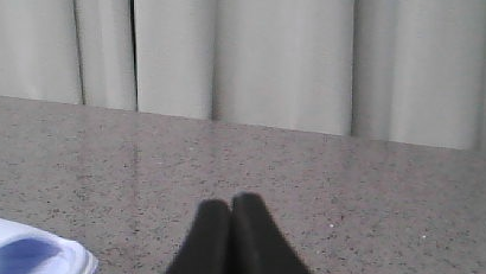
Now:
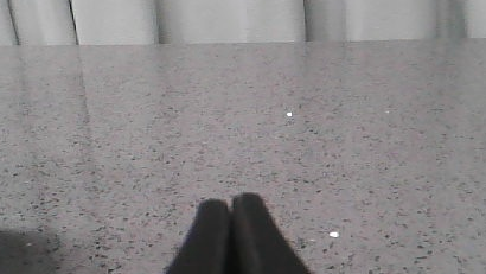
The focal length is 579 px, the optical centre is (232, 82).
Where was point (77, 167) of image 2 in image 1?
[139, 260]
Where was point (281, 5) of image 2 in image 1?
[331, 100]
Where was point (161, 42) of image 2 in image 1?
[215, 118]
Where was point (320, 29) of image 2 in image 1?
[365, 125]
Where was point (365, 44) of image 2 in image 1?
[407, 148]
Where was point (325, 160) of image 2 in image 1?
out of view
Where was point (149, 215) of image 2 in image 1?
out of view
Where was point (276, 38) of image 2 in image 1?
[323, 129]
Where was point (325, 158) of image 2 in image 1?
out of view
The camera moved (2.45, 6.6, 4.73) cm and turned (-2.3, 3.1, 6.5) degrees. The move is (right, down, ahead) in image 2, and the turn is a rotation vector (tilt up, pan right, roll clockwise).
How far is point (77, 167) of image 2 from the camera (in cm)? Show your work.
In image 1: (139, 260)
Lens distortion: small
Corrected for the turn = (139, 260) rotated by (2.3, -3.1, -6.5) degrees = (127, 247)
Disparity in y = 247 − 167 = 80 px
Pixels from centre = 247 − 82 = 165 px
Depth = (focal length × move down − pixels from centre × move ahead) / disparity = (579 × 6.6 − 165 × 4.73) / 80 = (3821.4 − 780.45) / 80 = 3040.95 / 80 = 38.0 cm
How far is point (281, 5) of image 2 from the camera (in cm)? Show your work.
In image 1: (331, 100)
Lens distortion: small
Corrected for the turn = (331, 100) rotated by (2.3, -3.1, -6.5) degrees = (299, 67)
Disparity in y = 67 − 5 = 62 px
Pixels from centre = 67 − 82 = -15 px
Depth = (focal length × move down − pixels from centre × move ahead) / disparity = (579 × 6.6 − (-15) × 4.73) / 62 = (3821.4 − (-70.95)) / 62 = 3892.35 / 62 = 62.8 cm
